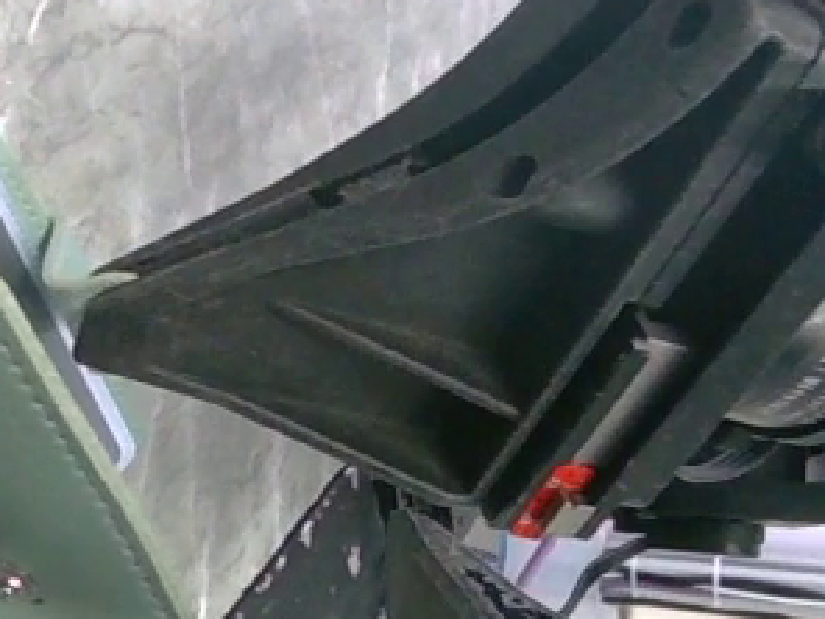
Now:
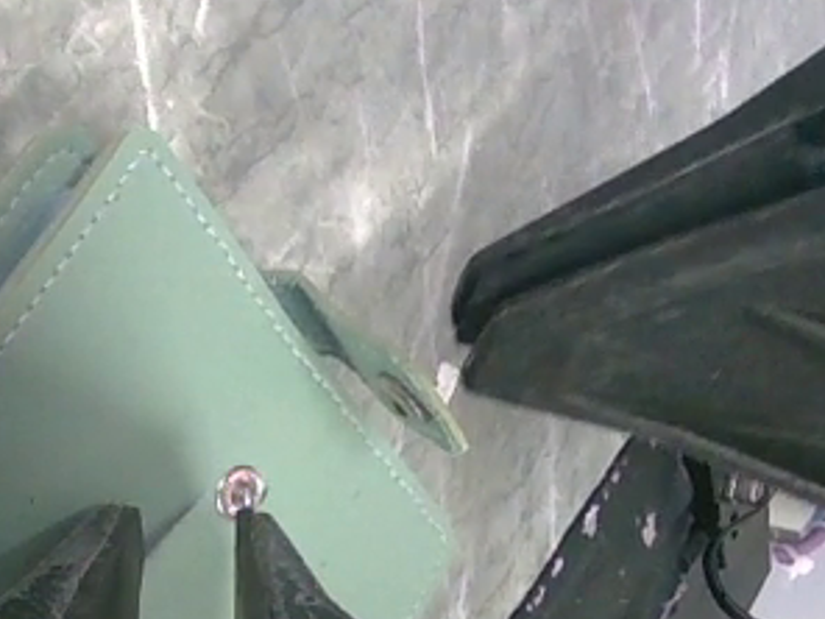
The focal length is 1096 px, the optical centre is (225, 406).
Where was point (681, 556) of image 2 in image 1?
[380, 593]
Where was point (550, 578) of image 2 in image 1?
[275, 570]
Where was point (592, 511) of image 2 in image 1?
[307, 525]
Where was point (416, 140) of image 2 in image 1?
[177, 173]
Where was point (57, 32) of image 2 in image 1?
out of view
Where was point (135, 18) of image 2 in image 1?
out of view
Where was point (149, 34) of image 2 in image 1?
out of view
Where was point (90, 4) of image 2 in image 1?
out of view
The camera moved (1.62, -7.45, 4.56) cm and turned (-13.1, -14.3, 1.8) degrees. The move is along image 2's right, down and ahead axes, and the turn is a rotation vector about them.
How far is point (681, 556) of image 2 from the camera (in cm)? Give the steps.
In image 1: (380, 593)
Lens distortion: small
Without the rotation = (380, 593) rotated by (13.1, 14.3, -1.8) degrees = (675, 334)
Parallax in y = 334 - 556 = -222 px
Pixels from centre = 334 - 406 = -72 px
Depth = (focal length × move down - pixels from centre × move ahead) / parallax = (1096 × (-7.45) - (-72) × 4.56) / (-222) = (-8165.2 - (-328.32)) / (-222) = -7836.88 / (-222) = 35.3 cm
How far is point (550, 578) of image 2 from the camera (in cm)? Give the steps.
In image 1: (275, 570)
Lens distortion: small
Without the rotation = (275, 570) rotated by (13.1, 14.3, -1.8) degrees = (559, 312)
Parallax in y = 312 - 578 = -266 px
Pixels from centre = 312 - 406 = -94 px
Depth = (focal length × move down - pixels from centre × move ahead) / parallax = (1096 × (-7.45) - (-94) × 4.56) / (-266) = (-8165.2 - (-428.64)) / (-266) = -7736.56 / (-266) = 29.1 cm
